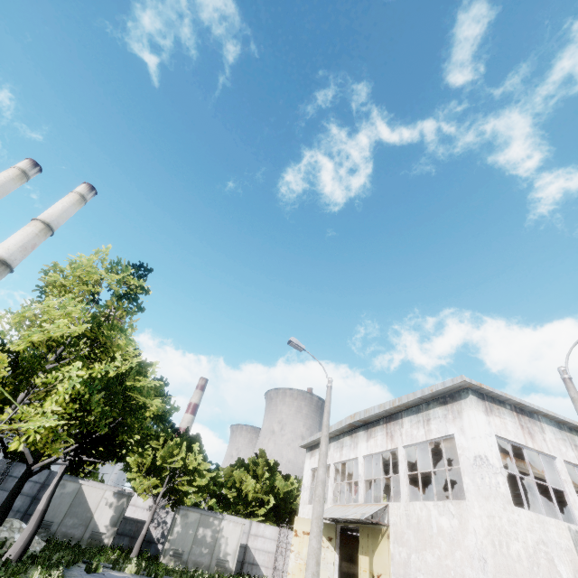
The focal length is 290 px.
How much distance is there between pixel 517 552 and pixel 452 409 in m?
5.29

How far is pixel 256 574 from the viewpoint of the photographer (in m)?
24.6

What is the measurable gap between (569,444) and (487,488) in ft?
22.3

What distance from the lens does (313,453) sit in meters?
26.0

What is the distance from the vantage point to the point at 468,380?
44.8 feet

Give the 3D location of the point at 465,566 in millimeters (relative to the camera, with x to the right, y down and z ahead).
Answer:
(6787, 10675, 11109)

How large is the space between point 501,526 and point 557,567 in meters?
2.43

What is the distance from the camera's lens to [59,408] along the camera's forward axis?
26.7 feet

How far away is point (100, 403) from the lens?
9727 millimetres

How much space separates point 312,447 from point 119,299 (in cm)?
2278

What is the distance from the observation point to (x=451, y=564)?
11.6 m

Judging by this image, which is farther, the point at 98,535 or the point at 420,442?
the point at 98,535

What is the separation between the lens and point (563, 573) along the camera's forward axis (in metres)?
10.4

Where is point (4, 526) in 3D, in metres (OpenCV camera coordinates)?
(-15.33, 12.85, 15.60)

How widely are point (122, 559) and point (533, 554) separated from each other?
23.5 meters

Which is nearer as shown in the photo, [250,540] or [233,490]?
[250,540]

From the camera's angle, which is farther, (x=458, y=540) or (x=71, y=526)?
(x=71, y=526)

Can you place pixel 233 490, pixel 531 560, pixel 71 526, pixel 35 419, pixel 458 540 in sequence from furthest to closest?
1. pixel 233 490
2. pixel 71 526
3. pixel 458 540
4. pixel 531 560
5. pixel 35 419

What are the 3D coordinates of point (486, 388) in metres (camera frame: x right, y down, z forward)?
(9.43, 4.77, 13.80)

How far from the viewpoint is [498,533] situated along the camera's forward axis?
1051 cm

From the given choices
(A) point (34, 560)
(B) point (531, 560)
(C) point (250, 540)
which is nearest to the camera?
(B) point (531, 560)

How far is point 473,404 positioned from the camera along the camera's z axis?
13.5 m

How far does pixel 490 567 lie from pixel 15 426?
15.6 meters
